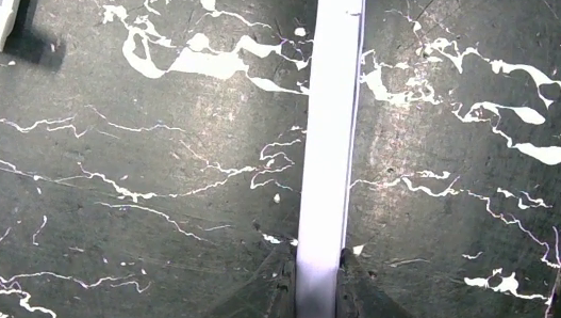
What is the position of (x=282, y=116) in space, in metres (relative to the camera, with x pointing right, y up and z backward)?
(0.001, 0.018, -0.204)

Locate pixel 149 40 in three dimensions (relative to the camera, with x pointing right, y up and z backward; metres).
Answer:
(-0.054, 0.050, -0.204)

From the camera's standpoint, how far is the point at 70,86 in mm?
204

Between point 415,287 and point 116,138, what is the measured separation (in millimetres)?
147

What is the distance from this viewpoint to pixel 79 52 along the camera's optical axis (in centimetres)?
20.4

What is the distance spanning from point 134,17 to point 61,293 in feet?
0.399

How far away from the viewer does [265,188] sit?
0.667 feet

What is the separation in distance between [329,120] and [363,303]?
2.04 inches

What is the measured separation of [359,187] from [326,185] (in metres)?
0.084

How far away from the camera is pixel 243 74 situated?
204 millimetres

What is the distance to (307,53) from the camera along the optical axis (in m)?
0.204

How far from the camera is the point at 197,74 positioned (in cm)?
20.4

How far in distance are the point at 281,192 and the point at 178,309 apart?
6.9 centimetres

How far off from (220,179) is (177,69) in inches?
1.96

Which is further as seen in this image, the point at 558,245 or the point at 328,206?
the point at 558,245

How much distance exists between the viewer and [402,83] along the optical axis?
204 mm

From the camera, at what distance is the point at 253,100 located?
0.204 meters

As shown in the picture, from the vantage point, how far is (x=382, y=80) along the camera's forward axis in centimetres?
20.4

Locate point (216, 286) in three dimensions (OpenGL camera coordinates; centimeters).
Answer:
(-2.8, -5.6, -20.3)

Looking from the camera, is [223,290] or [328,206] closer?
[328,206]

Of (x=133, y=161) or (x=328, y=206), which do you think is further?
(x=133, y=161)
